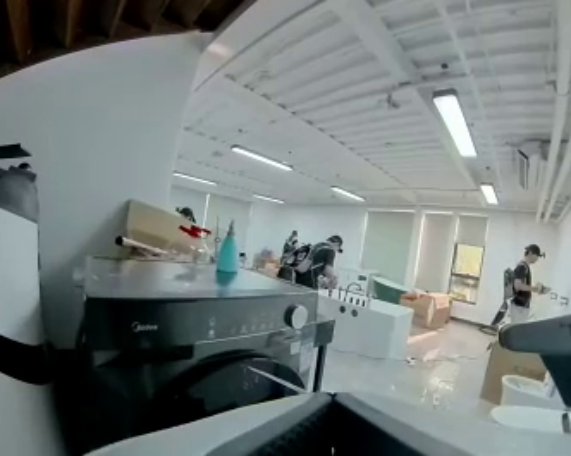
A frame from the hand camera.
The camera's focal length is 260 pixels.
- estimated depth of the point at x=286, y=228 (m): 5.90
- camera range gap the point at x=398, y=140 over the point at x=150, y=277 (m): 2.79
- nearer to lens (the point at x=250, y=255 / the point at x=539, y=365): point at x=539, y=365
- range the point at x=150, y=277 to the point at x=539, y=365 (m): 2.90
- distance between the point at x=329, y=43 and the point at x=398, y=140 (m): 1.92
